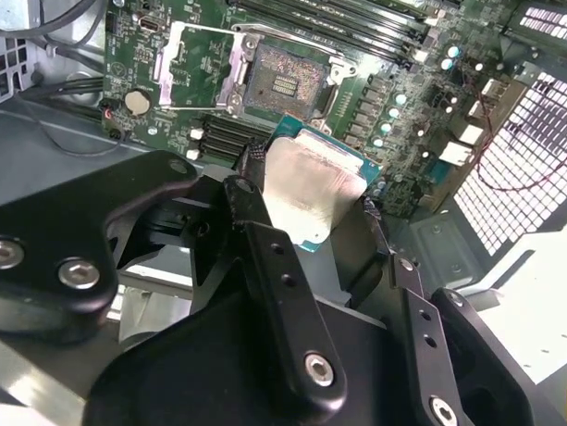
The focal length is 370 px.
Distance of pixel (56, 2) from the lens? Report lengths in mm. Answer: Around 275 millimetres.
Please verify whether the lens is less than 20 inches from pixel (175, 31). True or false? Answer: True.
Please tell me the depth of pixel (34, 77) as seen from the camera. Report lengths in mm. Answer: Around 305 millimetres.
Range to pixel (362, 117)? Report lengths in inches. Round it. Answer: Around 12 inches.
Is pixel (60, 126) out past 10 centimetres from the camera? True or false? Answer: True.
